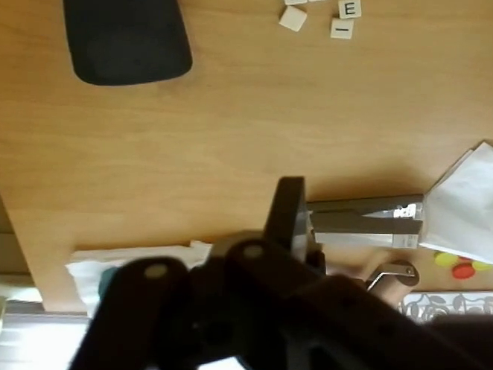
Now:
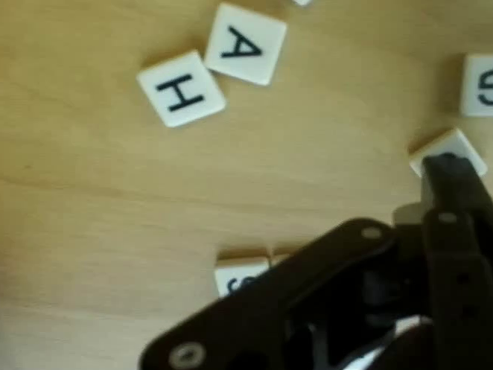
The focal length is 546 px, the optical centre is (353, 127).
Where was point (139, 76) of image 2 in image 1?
out of view
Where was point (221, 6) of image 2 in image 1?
out of view
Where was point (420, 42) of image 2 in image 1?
out of view
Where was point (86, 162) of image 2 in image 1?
out of view
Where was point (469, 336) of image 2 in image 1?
on the gripper
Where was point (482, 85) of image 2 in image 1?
out of view
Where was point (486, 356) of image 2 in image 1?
on the gripper
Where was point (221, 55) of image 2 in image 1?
out of view
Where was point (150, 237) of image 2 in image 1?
out of view
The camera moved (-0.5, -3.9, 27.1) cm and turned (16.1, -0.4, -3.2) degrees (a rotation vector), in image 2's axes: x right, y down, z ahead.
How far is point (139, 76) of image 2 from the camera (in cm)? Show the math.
Same point in image 1: out of view, so can't triangulate
Depth ≈ 15.1 cm
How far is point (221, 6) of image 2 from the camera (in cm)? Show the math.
Same point in image 1: out of view, so can't triangulate
Depth ≈ 14.3 cm
